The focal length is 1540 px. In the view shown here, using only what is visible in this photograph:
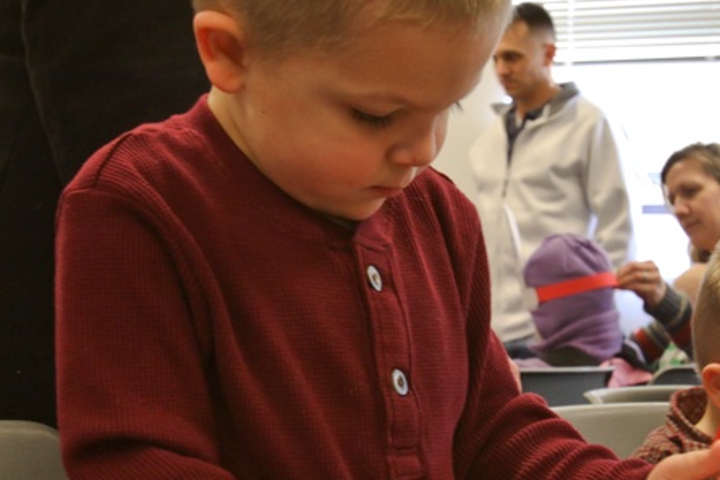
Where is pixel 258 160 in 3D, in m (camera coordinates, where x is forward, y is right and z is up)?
(1.04, -0.07, 0.05)

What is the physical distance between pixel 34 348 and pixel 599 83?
551 centimetres

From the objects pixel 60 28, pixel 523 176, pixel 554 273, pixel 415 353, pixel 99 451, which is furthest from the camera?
pixel 523 176

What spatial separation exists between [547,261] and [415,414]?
3782 millimetres

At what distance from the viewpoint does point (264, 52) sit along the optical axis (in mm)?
975

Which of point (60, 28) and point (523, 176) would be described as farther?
point (523, 176)

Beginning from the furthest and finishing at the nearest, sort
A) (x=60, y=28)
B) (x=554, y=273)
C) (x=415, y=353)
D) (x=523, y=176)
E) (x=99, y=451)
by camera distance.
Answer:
(x=523, y=176) → (x=554, y=273) → (x=60, y=28) → (x=415, y=353) → (x=99, y=451)

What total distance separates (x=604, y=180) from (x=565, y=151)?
0.19 m

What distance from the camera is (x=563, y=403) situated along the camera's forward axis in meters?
3.27

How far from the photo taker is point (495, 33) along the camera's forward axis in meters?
0.98

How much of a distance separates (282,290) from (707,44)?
5.69m

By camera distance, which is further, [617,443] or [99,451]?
[617,443]

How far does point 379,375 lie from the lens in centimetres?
102

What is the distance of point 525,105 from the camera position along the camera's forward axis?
18.9 ft

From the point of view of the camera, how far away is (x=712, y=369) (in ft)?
5.40

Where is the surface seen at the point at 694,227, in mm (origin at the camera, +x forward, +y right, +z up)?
(4715, 1038, 42)

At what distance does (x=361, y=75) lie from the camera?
930 mm

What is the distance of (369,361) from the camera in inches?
40.6

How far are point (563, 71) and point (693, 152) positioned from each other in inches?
79.2

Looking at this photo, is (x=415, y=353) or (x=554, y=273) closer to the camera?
(x=415, y=353)

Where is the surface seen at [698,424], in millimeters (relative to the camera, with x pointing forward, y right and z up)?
(1734, 387, -211)

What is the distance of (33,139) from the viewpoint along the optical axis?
1379mm

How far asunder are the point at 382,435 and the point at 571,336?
3479mm
